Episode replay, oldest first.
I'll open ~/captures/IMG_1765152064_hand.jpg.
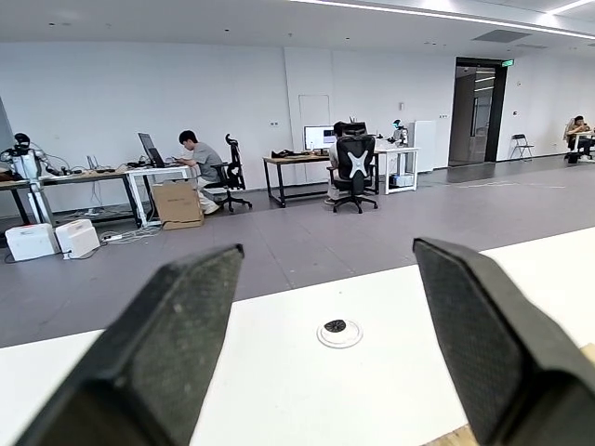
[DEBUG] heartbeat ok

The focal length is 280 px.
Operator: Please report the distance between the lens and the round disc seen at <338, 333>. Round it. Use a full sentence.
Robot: The range from the camera to the round disc seen at <338, 333> is 0.37 m.
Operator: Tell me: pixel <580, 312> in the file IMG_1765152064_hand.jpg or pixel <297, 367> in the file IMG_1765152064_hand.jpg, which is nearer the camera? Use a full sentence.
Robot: Pixel <580, 312> in the file IMG_1765152064_hand.jpg and pixel <297, 367> in the file IMG_1765152064_hand.jpg differ in depth, and the closer of them is pixel <297, 367> in the file IMG_1765152064_hand.jpg.
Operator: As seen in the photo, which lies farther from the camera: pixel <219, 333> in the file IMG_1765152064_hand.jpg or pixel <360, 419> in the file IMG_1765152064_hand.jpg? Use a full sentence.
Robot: Of the pair pixel <219, 333> in the file IMG_1765152064_hand.jpg and pixel <360, 419> in the file IMG_1765152064_hand.jpg, the one farther out is pixel <360, 419> in the file IMG_1765152064_hand.jpg.
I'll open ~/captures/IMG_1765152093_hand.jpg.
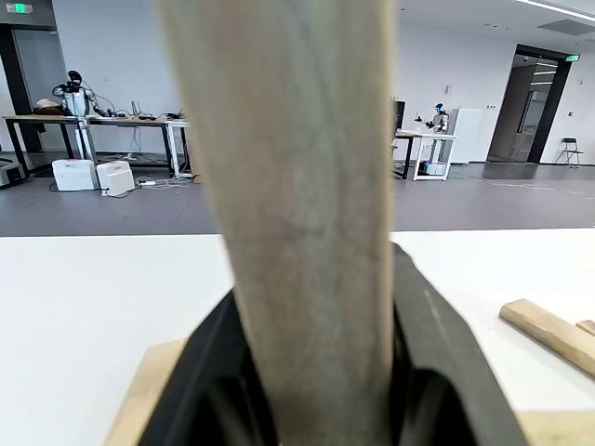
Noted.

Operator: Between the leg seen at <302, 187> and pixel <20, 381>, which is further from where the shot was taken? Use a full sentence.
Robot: Of pixel <20, 381> and the leg seen at <302, 187>, the more remote from the camera is pixel <20, 381>.
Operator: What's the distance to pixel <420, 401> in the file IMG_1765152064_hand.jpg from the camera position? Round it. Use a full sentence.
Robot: In camera coordinates, pixel <420, 401> in the file IMG_1765152064_hand.jpg has a depth of 0.28 m.
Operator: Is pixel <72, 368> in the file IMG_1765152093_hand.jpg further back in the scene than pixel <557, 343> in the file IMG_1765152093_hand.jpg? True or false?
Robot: false
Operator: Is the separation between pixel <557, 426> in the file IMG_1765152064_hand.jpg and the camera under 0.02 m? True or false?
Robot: false
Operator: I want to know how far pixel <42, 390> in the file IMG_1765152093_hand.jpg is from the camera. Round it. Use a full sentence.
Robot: Along the camera's viewing axis, pixel <42, 390> in the file IMG_1765152093_hand.jpg is 0.21 m out.
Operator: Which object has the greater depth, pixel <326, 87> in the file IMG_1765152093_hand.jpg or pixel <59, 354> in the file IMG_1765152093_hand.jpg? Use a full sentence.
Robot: From the camera's viewpoint, the farther of pixel <326, 87> in the file IMG_1765152093_hand.jpg and pixel <59, 354> in the file IMG_1765152093_hand.jpg is pixel <59, 354> in the file IMG_1765152093_hand.jpg.
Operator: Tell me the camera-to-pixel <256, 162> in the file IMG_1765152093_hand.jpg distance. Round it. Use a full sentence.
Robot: Pixel <256, 162> in the file IMG_1765152093_hand.jpg sits 0.05 m from the camera.
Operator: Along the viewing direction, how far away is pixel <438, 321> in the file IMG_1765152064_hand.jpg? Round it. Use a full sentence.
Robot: The range from the camera to pixel <438, 321> in the file IMG_1765152064_hand.jpg is 0.08 m.
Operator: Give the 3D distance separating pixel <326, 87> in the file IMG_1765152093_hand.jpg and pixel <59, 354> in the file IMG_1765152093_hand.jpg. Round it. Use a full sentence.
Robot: The vector from pixel <326, 87> in the file IMG_1765152093_hand.jpg to pixel <59, 354> in the file IMG_1765152093_hand.jpg has a length of 0.32 m.
